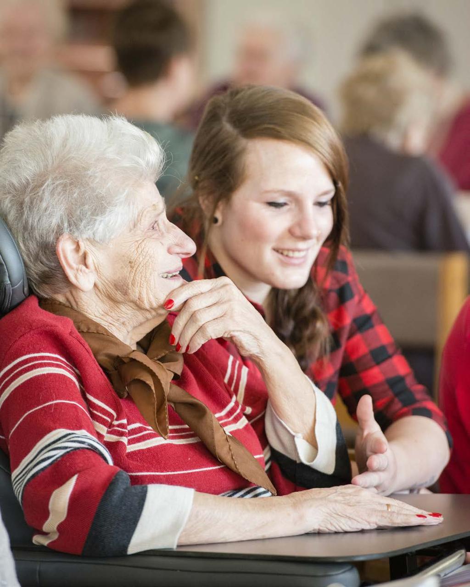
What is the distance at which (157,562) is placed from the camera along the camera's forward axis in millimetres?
2314

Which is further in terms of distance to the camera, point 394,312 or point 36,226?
point 394,312

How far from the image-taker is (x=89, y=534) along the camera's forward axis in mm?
2297

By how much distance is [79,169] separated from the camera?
2709 mm

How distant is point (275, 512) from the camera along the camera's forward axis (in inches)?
97.7

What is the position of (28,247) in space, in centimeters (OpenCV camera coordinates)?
(-32, -7, 273)

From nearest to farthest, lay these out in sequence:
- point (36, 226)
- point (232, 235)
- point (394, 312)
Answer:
point (36, 226), point (232, 235), point (394, 312)

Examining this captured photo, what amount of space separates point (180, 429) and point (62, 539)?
1.55 feet

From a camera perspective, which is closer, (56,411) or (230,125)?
(56,411)

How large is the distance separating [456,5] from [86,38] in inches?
109

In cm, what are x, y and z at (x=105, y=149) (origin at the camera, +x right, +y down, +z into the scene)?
(-20, -23, 278)

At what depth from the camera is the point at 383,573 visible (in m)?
3.12

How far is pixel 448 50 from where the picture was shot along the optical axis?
321 inches

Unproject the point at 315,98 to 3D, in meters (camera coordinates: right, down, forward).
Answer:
(0.38, -0.92, 8.44)

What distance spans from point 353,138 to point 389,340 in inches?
116

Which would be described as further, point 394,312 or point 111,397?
point 394,312

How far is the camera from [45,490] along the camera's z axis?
2.30 m

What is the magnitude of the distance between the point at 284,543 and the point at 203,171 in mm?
1273

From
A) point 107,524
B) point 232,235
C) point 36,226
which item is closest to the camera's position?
point 107,524

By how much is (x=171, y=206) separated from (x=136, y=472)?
1.12m

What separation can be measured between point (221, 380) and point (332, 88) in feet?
33.6

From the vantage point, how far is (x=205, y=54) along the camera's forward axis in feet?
43.3

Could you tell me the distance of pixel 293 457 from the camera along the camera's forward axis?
3033mm
